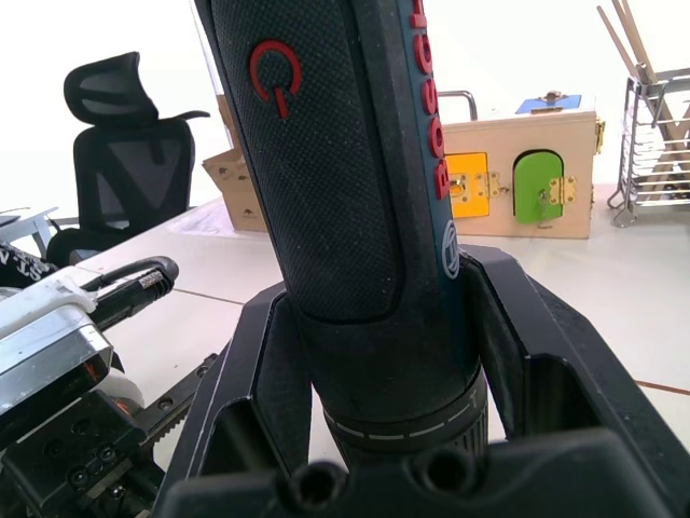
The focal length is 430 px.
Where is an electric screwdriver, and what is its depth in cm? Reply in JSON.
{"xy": [329, 85], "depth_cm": 6.1}
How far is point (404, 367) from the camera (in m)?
0.078
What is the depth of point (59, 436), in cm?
13.7
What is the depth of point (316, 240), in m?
0.070
